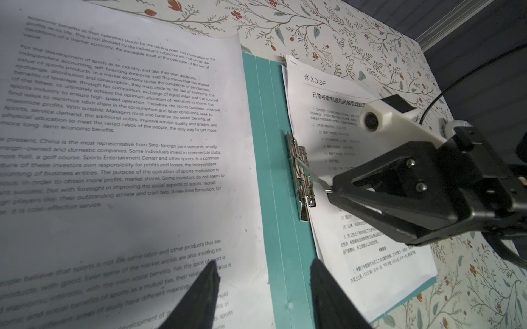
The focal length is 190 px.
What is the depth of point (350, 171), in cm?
16.4
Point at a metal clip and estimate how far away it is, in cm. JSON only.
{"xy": [302, 176], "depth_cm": 21.1}
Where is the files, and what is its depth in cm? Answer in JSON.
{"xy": [114, 199], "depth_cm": 13.6}
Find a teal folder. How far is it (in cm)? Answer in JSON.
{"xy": [274, 170], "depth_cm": 20.5}
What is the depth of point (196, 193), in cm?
16.2
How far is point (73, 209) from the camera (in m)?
0.12
